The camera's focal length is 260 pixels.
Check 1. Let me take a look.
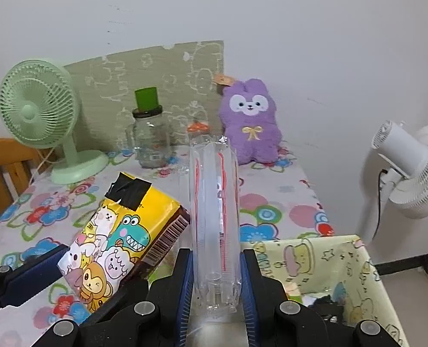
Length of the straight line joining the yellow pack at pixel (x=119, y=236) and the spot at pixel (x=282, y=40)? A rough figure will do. ~0.66 meters
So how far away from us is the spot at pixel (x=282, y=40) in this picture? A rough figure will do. ~0.61 meters
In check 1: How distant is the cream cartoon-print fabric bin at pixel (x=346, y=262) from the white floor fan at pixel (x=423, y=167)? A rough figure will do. ~0.51 meters
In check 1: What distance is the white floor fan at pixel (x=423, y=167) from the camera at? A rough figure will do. ~0.53 meters
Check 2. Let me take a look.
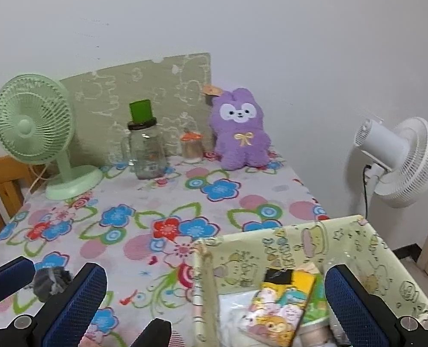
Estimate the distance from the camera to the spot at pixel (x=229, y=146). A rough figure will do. ~0.63 meters
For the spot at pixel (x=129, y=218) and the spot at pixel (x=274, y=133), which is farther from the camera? the spot at pixel (x=274, y=133)
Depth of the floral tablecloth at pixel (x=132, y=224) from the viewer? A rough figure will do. ~0.47 meters
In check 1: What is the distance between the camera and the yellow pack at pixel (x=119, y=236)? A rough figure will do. ~0.12 meters
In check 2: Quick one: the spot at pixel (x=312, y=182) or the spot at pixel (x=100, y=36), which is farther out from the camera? the spot at pixel (x=312, y=182)
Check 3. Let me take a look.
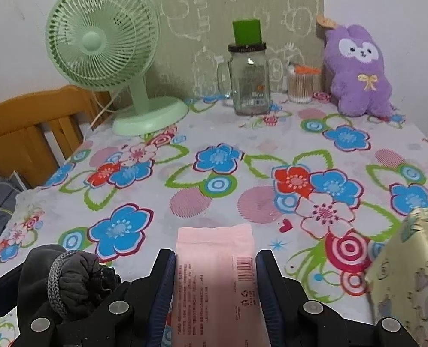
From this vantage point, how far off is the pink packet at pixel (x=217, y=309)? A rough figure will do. ~0.10 meters
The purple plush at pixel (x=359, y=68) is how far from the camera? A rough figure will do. ~0.44 meters
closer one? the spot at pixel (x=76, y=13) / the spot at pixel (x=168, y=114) the spot at pixel (x=76, y=13)
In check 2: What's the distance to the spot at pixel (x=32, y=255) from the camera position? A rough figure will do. ~0.40 meters
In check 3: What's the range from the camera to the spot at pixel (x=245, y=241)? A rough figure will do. ~0.13 meters
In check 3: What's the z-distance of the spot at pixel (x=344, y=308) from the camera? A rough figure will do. ~0.18 meters
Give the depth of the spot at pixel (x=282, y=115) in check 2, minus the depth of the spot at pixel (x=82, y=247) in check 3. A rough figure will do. 0.47 meters
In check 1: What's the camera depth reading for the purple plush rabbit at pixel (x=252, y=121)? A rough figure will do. ~0.59 meters
